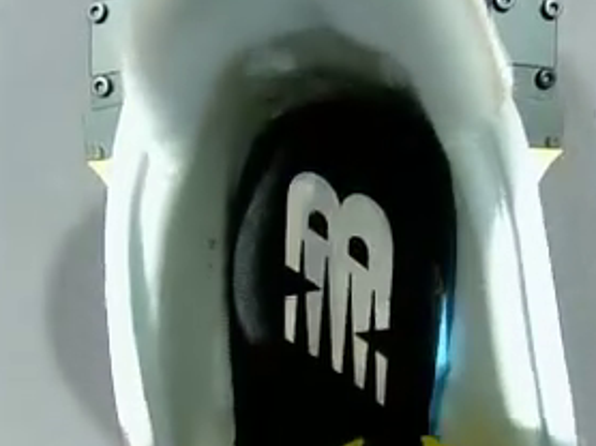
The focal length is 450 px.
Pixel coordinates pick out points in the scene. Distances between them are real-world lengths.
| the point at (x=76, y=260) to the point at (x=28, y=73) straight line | 86 mm |
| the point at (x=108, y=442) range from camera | 165 mm |
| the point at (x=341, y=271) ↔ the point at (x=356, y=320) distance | 12 mm |
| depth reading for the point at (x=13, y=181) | 169 mm |
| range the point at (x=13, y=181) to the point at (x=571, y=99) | 228 mm |
